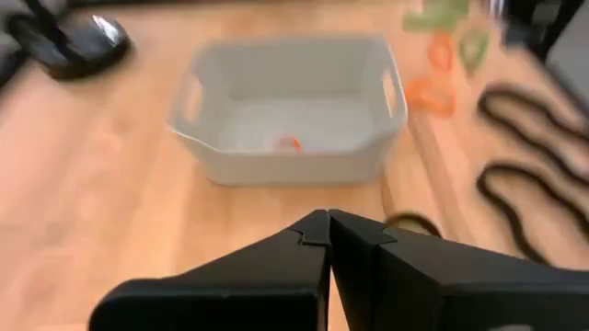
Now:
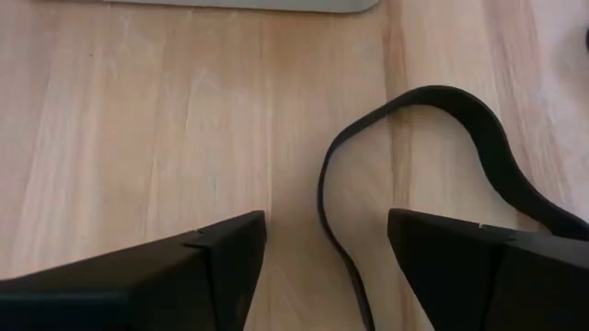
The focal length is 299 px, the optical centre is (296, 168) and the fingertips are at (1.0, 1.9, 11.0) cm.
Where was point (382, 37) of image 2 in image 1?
[380, 193]
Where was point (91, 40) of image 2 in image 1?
[248, 202]
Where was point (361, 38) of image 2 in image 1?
[370, 193]
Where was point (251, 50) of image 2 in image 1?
[320, 202]
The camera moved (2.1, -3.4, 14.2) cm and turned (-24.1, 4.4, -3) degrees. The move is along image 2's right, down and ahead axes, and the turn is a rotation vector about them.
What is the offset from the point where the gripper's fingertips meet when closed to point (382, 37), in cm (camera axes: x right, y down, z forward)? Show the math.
In image 1: (380, 193)
Lens distortion: small, but the point shifts too little to triangulate reliably
Estimated depth ≈ 12.6 cm
Right of the camera = (x - centre x) × depth / focal length = (382 - 296) × 12.6 / 299 = 3.6 cm
Down from the camera = (y - centre y) × depth / focal length = (37 - 168) × 12.6 / 299 = -5.5 cm
Offset = (right, down, depth) - fingertips = (3.6, -5.5, 12.6) - (1.0, 1.9, 11.0) = (2.6, -7.4, 1.6) cm
Would the fingertips close on that exact spot? no
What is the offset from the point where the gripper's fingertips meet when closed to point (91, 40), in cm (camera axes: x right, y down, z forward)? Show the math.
In image 1: (248, 202)
Lens distortion: small
Corrected for the turn = (248, 202) rotated by (24.1, -4.4, 3) degrees = (223, 69)
Parallax in x = 223 - 91 = 132 px
Pixels from centre = 223 - 296 = -73 px
Depth = (focal length × move right - pixels from centre × move ahead) / parallax = (299 × 2.1 - (-73) × 14.2) / 132 = (627.9 - (-1036.6)) / 132 = 1664.5 / 132 = 12.6 cm
Right of the camera = (x - centre x) × depth / focal length = (91 - 296) × 12.6 / 299 = -8.6 cm
Down from the camera = (y - centre y) × depth / focal length = (40 - 168) × 12.6 / 299 = -5.4 cm
Offset = (right, down, depth) - fingertips = (-8.6, -5.4, 12.6) - (1.0, 1.9, 11.0) = (-9.6, -7.3, 1.6) cm
Would the fingertips close on that exact spot? no
